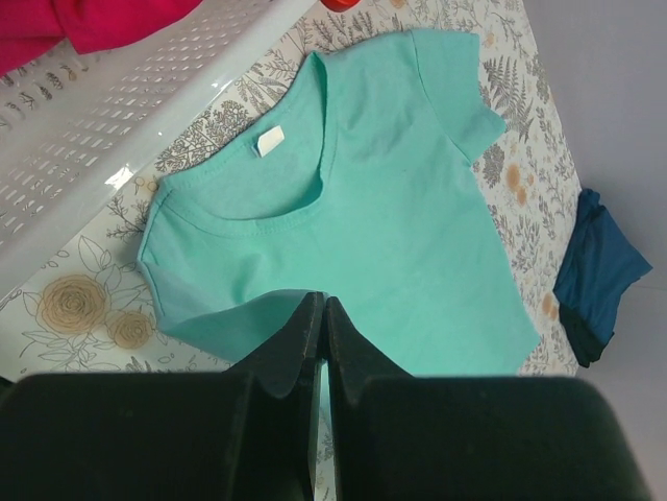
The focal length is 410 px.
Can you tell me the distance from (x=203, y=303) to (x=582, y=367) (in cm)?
88.1

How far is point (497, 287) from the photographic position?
0.604 m

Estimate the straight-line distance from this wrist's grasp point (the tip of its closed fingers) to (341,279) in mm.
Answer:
255

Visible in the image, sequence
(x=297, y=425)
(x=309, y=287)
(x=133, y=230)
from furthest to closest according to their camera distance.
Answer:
(x=309, y=287) > (x=133, y=230) > (x=297, y=425)

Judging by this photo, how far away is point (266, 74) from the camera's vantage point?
0.331 m

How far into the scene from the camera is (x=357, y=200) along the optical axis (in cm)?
40.7

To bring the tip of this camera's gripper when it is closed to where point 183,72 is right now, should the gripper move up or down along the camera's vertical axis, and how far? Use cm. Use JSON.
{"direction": "up", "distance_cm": 11.2}

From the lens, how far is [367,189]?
41.5 centimetres

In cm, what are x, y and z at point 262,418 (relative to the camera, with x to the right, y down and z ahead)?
(-0.6, 1.6, 4.0)

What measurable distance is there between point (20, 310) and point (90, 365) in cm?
5.6

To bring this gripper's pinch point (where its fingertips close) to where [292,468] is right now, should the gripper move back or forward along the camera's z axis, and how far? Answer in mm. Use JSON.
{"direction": "back", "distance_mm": 89}

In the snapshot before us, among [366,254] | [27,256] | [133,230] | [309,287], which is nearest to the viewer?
[27,256]

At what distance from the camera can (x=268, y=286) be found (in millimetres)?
349

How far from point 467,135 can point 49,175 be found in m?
0.446

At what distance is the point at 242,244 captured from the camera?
0.329m

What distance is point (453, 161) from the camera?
19.28 inches

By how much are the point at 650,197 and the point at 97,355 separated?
897 millimetres

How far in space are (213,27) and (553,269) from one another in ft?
2.290

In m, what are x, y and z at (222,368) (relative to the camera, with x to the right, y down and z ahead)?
(-0.084, 0.093, 0.332)

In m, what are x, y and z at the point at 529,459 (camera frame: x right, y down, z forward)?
(0.015, 0.015, 0.029)

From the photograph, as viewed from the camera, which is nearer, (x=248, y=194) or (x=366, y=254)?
(x=248, y=194)

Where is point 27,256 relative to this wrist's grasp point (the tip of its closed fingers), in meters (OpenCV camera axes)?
(-0.117, -0.017, 0.011)

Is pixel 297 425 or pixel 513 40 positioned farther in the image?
pixel 513 40

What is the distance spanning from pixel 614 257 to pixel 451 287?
0.457m

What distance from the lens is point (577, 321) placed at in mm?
766

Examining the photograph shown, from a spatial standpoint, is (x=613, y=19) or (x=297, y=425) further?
(x=613, y=19)

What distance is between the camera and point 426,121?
1.514ft
